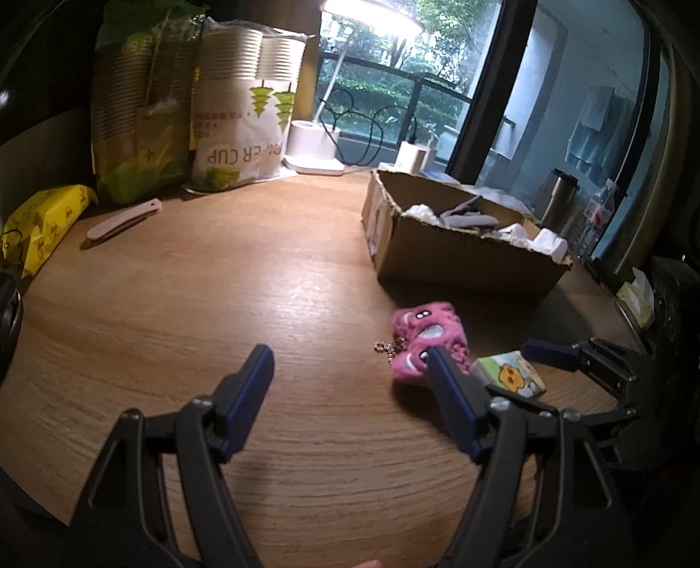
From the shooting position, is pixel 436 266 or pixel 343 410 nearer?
pixel 343 410

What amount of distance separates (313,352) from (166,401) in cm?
10.1

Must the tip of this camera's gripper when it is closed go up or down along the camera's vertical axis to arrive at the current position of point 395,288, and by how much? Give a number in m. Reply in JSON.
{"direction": "up", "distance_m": 0.029}

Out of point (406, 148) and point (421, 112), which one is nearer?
point (406, 148)

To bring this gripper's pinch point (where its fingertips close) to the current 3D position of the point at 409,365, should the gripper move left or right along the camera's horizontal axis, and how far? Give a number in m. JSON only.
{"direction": "right", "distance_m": 0.039}

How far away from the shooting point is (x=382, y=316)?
0.696 feet

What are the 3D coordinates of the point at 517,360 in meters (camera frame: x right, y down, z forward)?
(0.131, 0.061, 0.170)

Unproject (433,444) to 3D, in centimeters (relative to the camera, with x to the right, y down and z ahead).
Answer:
(5.3, 10.0, 13.8)

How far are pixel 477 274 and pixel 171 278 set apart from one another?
0.909 ft

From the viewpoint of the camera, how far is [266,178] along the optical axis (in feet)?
1.159

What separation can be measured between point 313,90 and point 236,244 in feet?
1.148

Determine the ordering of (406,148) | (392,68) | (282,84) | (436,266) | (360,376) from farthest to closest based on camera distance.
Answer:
(392,68)
(406,148)
(282,84)
(436,266)
(360,376)

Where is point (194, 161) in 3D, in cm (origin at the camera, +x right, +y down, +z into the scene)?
(-19.3, -15.1, 27.3)

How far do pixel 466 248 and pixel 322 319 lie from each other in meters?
0.138

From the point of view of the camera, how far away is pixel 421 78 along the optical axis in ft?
1.706

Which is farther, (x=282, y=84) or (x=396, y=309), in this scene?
(x=282, y=84)

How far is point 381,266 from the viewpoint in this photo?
0.239 m

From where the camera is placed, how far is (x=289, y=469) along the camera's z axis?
4.36 inches

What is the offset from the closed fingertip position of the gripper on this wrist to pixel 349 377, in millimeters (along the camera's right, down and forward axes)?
(2, 26, 33)

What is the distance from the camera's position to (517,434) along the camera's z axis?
0.057 meters

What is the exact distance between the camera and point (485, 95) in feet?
1.609

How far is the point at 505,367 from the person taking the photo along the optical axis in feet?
0.527

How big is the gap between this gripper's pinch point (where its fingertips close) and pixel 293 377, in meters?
0.046

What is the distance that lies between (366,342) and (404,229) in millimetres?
92

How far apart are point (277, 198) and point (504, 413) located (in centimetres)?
32.4

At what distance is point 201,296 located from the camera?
178mm

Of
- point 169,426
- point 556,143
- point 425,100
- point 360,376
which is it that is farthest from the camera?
point 556,143
